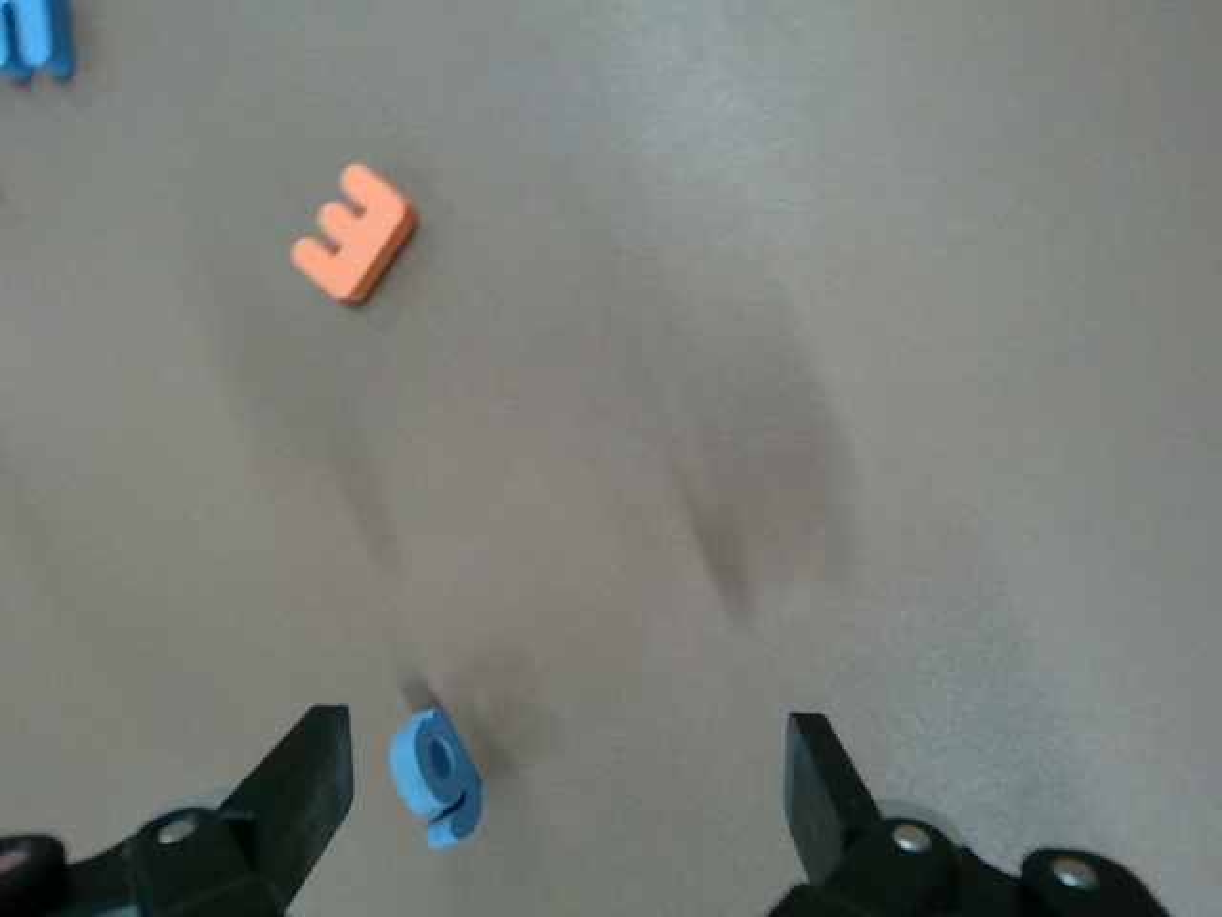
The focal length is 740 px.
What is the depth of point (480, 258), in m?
0.20
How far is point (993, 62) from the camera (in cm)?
16.7
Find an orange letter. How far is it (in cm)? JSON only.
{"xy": [356, 234], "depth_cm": 19.2}
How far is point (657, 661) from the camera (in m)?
0.20
